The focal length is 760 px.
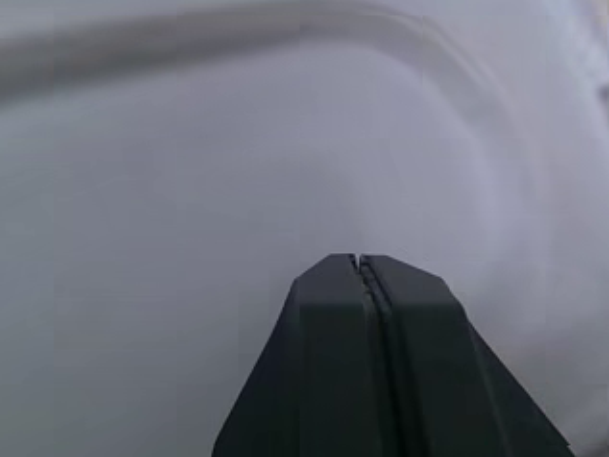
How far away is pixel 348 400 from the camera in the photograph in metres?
0.07

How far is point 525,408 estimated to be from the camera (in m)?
0.07

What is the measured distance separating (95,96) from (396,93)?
0.05 metres

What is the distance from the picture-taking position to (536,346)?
117 millimetres

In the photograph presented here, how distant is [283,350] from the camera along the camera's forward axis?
0.234 feet

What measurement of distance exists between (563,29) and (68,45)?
0.292ft

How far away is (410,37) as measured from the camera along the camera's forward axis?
122 mm

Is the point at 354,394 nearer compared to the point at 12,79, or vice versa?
the point at 354,394

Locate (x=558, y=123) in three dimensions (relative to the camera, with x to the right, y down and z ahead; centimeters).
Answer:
(4.4, -1.8, 13.2)

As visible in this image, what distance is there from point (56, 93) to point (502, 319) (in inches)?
2.86

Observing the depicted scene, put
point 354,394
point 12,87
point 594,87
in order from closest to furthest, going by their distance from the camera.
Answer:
point 354,394, point 12,87, point 594,87

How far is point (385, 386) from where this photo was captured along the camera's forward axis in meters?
0.07

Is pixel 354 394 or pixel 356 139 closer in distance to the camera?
pixel 354 394

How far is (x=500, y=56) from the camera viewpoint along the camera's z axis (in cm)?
13.0

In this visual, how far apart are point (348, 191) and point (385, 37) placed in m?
0.03

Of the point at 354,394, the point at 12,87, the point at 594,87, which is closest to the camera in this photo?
the point at 354,394

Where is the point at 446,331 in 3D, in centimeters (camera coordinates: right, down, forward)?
(1.3, 1.0, 7.2)

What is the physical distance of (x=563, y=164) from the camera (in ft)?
0.43

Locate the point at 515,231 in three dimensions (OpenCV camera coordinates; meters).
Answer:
(0.034, 0.000, 0.122)

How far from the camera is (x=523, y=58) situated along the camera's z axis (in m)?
0.13

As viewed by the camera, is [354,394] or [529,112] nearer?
[354,394]

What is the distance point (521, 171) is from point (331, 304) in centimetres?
6.3
